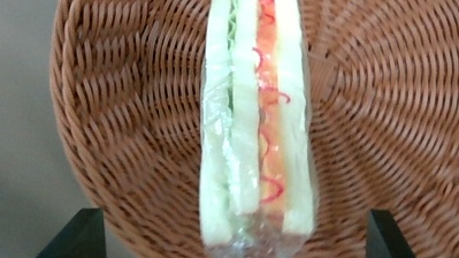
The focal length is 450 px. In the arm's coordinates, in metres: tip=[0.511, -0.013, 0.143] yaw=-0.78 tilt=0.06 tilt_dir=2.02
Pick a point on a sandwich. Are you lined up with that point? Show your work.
Sandwich: at (252, 120)
Where the gripper would land: (244, 196)
Gap right in the picture ≈ 0.001 m
Gap up in the picture ≈ 0.026 m
Picture right, in the arm's axes = (cos(yaw), sin(yaw)) = (cos(-0.78), sin(-0.78)) = (0.711, -0.703)
Picture up, in the arm's axes = (-sin(yaw), cos(yaw)) = (0.703, 0.711)
Move = gap right × picture right + gap up × picture up = 0.001 × (0.711, -0.703) + 0.026 × (0.703, 0.711) = (0.019, 0.018) m
New position = tip + move = (0.511, -0.013) + (0.019, 0.018) = (0.530, 0.005) m
Length of the move = √(0.019² + 0.018²) = 0.026 m
Lined up (within 0.02 m)? 0.026 ≥ 0.02, so no
